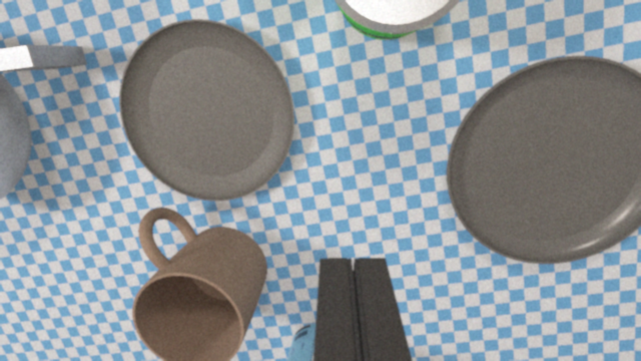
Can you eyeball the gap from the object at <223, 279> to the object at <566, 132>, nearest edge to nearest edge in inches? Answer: 6.6
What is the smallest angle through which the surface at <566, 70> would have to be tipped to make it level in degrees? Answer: 26
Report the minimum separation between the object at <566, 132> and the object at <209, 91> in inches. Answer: 4.7
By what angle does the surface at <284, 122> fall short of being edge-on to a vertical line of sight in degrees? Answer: 62
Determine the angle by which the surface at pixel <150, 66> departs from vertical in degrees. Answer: 69
